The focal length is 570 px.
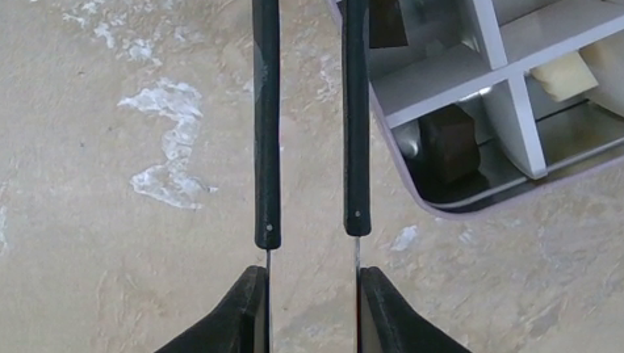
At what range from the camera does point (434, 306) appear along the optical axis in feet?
0.96

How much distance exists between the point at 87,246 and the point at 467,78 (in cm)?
18.6

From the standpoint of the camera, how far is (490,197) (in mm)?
210

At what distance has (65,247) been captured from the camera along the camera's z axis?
10.52 inches

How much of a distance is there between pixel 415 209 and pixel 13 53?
18.2 centimetres

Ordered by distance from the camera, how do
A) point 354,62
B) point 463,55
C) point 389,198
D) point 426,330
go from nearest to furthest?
1. point 426,330
2. point 354,62
3. point 463,55
4. point 389,198

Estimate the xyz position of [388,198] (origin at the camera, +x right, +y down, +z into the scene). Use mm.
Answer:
(35, 11, 264)

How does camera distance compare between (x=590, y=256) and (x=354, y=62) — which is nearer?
(x=354, y=62)

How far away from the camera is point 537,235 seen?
0.28 m

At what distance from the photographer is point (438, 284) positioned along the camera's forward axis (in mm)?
287

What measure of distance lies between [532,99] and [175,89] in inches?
5.76

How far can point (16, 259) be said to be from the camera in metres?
0.27

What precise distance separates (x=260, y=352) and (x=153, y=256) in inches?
6.91

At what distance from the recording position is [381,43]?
202 millimetres

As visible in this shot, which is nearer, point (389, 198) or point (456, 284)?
point (389, 198)

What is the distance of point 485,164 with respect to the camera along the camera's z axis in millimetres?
229

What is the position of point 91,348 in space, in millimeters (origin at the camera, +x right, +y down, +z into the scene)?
(-115, 90, 293)

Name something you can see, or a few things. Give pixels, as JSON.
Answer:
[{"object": "box", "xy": [594, 40]}]
